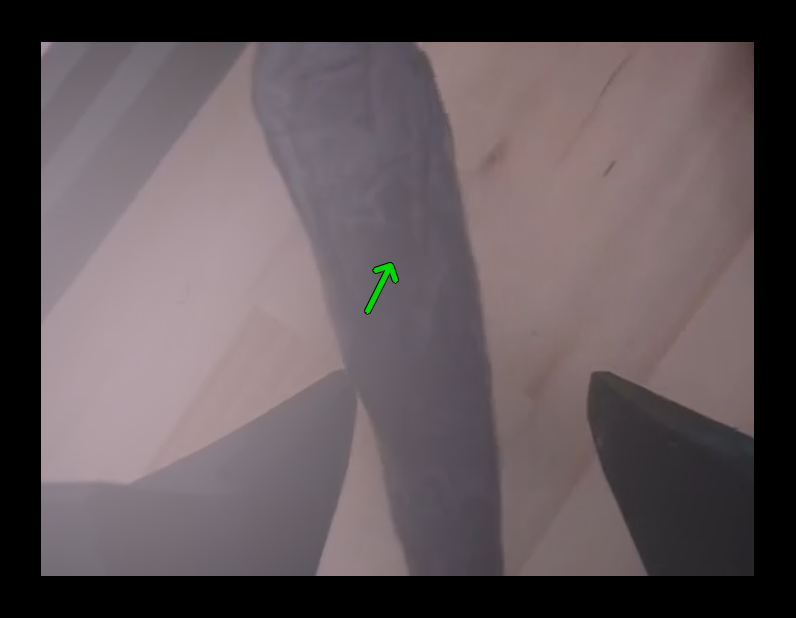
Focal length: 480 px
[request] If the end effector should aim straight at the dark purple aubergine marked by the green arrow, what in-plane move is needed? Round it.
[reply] 2 cm left; 3 cm up
